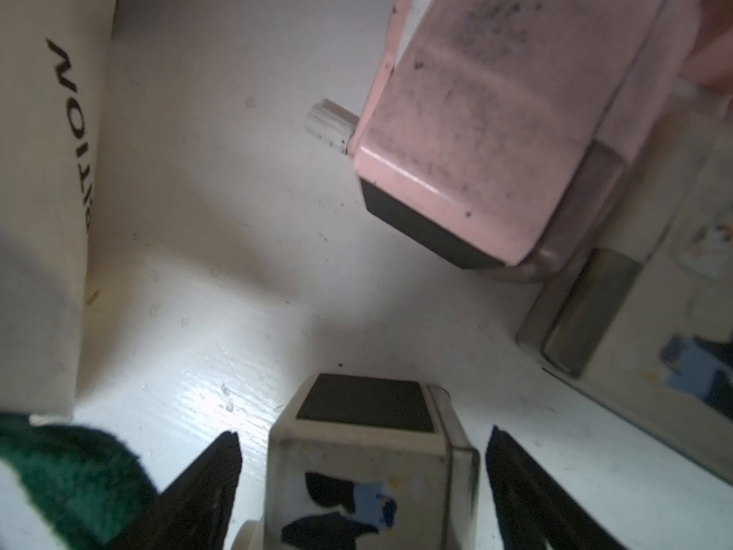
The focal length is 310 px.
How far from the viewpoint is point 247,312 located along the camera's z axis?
0.13m

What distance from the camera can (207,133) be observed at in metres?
0.13

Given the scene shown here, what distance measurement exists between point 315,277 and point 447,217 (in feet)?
0.23

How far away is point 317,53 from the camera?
12.9cm

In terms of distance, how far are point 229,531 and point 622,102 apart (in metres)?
0.20

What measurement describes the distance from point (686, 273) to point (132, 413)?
201 millimetres

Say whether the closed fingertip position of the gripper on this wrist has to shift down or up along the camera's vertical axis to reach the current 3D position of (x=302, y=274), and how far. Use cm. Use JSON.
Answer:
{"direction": "up", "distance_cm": 5.0}

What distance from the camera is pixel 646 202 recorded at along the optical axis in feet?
0.27

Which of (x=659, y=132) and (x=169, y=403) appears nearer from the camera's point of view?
(x=659, y=132)

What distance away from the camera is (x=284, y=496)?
6.9cm

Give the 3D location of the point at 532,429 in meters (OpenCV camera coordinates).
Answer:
(0.068, 0.059, 0.128)

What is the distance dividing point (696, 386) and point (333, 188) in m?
0.12

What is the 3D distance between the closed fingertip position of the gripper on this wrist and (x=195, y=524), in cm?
4.7

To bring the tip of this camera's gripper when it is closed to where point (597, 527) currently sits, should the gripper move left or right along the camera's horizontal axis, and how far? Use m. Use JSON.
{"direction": "right", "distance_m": 0.046}

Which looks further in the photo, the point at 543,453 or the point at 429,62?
the point at 543,453

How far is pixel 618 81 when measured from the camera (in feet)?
0.24

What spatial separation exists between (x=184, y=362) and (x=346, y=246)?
8.5cm

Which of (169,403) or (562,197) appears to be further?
(169,403)

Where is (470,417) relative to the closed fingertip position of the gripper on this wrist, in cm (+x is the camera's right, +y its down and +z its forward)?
(4.3, 0.5, 3.4)

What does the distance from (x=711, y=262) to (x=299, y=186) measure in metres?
0.13

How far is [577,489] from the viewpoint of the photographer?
0.13m

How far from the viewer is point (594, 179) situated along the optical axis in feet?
0.24

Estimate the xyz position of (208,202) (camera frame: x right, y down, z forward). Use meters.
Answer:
(-0.068, -0.029, 0.132)

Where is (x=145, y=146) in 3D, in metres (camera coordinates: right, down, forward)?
(-0.096, -0.052, 0.133)

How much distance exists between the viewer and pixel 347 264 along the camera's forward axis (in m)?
0.13
